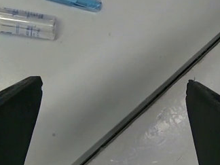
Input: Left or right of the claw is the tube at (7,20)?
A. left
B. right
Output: A.
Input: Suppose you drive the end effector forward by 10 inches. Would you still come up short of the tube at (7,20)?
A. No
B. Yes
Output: A.
